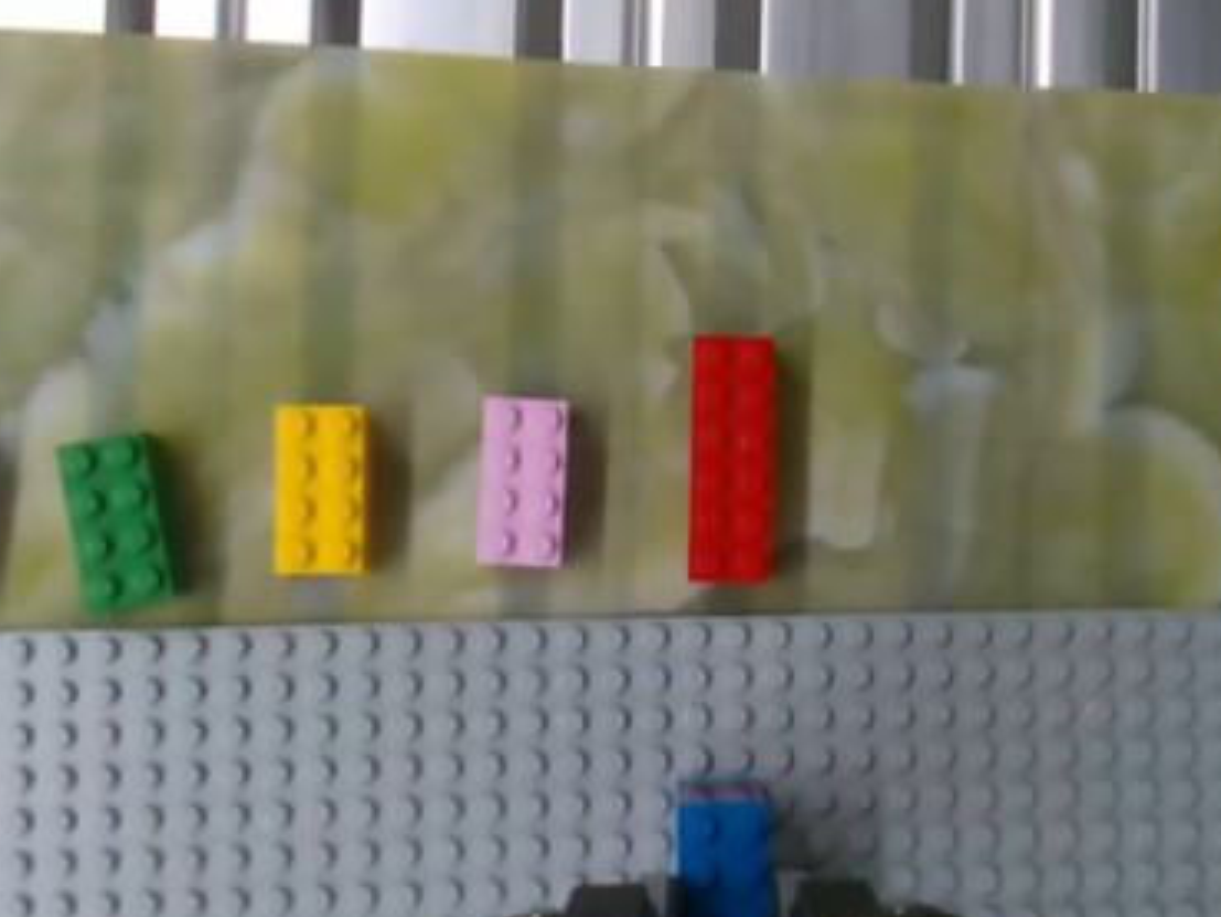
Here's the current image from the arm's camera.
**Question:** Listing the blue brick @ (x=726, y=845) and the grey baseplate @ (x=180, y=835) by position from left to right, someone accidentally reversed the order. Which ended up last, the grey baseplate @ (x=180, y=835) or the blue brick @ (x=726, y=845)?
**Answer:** The grey baseplate

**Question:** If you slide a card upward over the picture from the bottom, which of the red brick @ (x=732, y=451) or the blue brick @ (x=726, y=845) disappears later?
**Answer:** The red brick

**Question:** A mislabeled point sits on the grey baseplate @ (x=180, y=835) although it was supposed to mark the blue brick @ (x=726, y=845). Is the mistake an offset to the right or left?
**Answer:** Left

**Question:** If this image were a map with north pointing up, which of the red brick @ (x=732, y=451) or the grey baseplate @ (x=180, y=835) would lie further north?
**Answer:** The red brick

